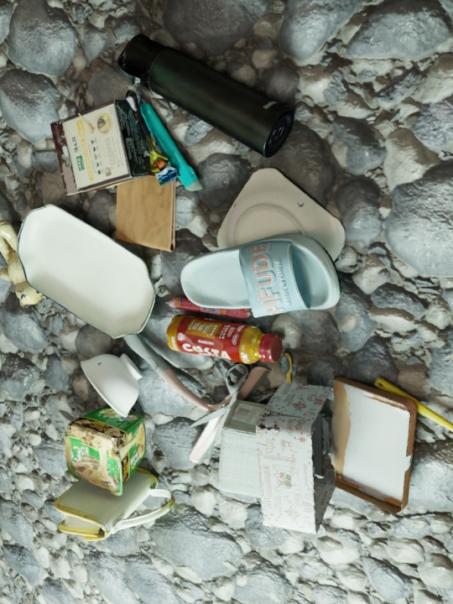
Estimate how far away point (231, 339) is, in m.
1.117
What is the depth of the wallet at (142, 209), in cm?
116.3
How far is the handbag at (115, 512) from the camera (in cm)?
131.4
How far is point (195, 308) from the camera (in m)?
1.153
